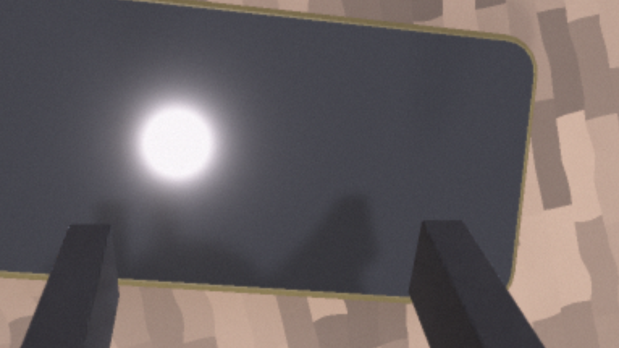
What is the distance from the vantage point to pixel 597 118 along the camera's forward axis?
187 millimetres

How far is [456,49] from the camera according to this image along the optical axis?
168mm

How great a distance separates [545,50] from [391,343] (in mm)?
88

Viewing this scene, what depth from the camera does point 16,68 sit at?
0.474ft

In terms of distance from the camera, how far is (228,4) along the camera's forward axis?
156mm

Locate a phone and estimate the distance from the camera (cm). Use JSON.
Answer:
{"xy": [223, 140], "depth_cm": 15.6}

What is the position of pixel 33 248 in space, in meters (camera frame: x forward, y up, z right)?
(0.147, -0.018, -0.066)

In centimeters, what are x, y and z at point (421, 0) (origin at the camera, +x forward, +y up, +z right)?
(17.4, 4.5, 2.8)

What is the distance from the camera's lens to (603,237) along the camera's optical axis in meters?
0.19

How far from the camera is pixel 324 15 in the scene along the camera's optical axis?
161 mm

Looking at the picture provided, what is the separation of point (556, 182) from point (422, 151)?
0.141 feet

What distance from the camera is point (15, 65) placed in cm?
14.4

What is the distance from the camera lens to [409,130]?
16.6 cm
